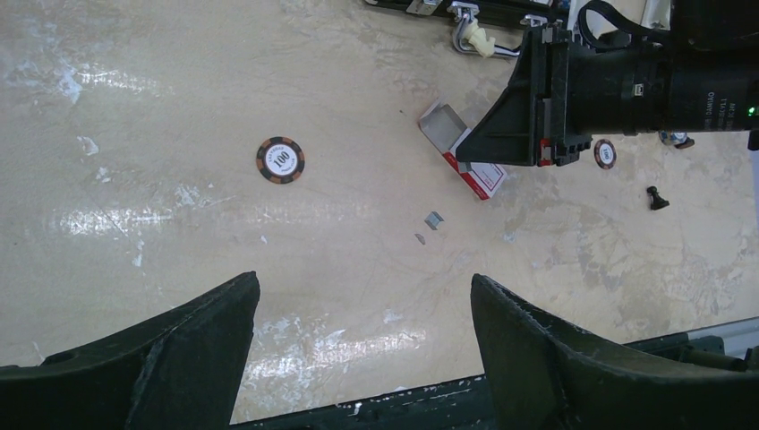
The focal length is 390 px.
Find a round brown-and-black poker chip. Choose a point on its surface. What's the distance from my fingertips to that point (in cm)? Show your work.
Where the fingertips would meet: pixel (364, 281), depth ≈ 14.8 cm
Round brown-and-black poker chip: pixel (280, 157), depth ≈ 32.4 cm
Forward = object depth - fingertip depth = 32.4 - 14.8 = 17.6 cm
Right of the fingertips ≈ -8.0 cm
Down from the fingertips ≈ -7.6 cm
Straight-line distance = √(forward² + right² + down²) = √(17.6² + (-8.0)² + (-7.6)²) = 20.8 cm
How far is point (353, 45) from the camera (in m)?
0.36
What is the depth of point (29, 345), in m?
0.25
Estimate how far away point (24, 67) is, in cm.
25.8
